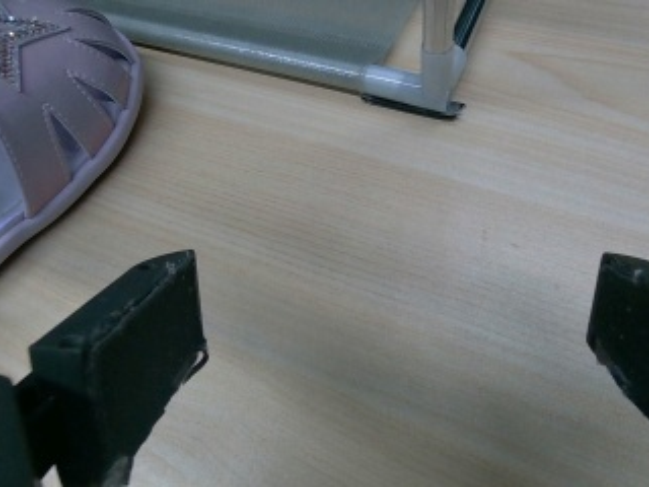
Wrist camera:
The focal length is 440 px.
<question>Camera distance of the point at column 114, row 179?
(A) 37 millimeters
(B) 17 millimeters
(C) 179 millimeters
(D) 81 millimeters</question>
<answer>C</answer>
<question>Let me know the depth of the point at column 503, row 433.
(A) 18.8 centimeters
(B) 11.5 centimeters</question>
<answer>B</answer>
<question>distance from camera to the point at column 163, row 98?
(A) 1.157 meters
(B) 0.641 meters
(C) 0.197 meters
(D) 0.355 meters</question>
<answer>C</answer>
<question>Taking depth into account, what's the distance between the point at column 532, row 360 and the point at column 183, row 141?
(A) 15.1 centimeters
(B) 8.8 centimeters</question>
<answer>A</answer>
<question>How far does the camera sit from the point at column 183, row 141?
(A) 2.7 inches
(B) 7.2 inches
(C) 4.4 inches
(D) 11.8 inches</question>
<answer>B</answer>
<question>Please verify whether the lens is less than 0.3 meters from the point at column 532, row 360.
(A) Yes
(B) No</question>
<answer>A</answer>
